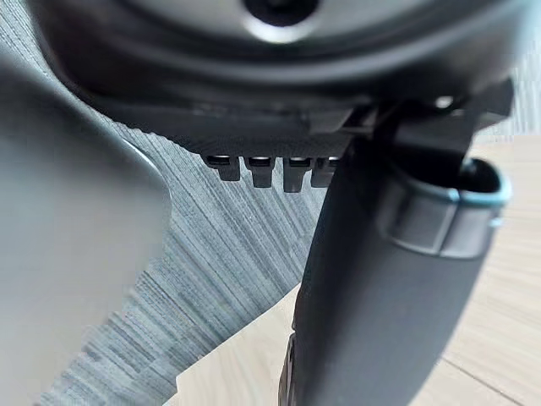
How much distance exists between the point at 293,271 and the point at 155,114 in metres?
0.736

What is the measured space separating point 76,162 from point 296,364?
10.7cm

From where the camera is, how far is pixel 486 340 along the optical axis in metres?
0.404

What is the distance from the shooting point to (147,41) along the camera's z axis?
39 mm

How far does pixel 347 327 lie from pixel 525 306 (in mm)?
552

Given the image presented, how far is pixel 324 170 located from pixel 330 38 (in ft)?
0.254

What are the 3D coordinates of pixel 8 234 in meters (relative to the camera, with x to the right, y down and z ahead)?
(-0.087, 0.006, 0.078)

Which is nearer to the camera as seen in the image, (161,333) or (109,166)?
(109,166)

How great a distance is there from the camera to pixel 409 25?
0.037 m

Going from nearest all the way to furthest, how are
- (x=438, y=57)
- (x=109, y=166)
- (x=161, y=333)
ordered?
(x=438, y=57), (x=109, y=166), (x=161, y=333)

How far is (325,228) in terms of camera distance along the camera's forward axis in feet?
0.202

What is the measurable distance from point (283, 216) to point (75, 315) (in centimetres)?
60.9

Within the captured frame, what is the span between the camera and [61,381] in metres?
0.521

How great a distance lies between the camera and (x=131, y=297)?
1.849ft

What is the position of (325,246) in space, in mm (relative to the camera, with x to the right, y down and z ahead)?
(10, 7, 60)

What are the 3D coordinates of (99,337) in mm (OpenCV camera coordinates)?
(-398, 267, 546)

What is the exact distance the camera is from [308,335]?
0.213ft

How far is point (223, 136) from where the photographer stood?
64mm

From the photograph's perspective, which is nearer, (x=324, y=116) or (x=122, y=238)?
(x=324, y=116)

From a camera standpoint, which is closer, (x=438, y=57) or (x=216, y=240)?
(x=438, y=57)

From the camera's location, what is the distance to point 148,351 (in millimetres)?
598

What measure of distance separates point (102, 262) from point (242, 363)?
0.564m

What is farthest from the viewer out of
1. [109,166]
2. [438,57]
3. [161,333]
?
[161,333]
